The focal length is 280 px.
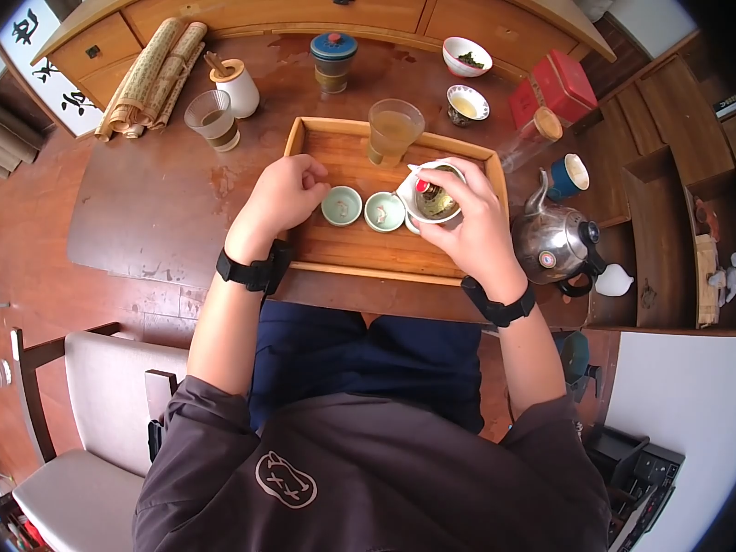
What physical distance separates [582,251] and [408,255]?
0.958 ft

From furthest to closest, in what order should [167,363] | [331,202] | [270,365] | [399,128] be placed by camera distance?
[167,363] → [270,365] → [331,202] → [399,128]

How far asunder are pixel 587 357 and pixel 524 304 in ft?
3.77

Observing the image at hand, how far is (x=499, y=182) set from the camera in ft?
1.41

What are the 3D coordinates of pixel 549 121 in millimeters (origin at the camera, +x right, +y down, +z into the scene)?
(294, -247, 331)

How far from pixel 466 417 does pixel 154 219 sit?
688mm

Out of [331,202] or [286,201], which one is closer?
[286,201]

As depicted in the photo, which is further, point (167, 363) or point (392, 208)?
point (167, 363)

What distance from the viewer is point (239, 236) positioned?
0.28m

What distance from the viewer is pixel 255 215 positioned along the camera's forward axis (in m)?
0.28

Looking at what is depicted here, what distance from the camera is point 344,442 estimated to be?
0.31 metres

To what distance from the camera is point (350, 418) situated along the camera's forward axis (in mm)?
357

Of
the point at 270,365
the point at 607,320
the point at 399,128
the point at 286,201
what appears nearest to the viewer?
the point at 286,201

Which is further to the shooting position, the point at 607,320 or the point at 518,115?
the point at 607,320

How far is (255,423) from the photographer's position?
431 millimetres

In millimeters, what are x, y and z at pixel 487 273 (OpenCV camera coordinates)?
(131, -3, 290)

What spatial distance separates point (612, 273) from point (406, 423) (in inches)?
71.13

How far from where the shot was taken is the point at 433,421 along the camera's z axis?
0.34 m

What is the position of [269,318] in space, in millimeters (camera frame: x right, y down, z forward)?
(-191, 81, 521)

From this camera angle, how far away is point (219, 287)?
0.28m

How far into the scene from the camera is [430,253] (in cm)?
44.8

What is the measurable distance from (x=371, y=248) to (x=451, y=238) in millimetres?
151

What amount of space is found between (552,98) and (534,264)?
334 mm
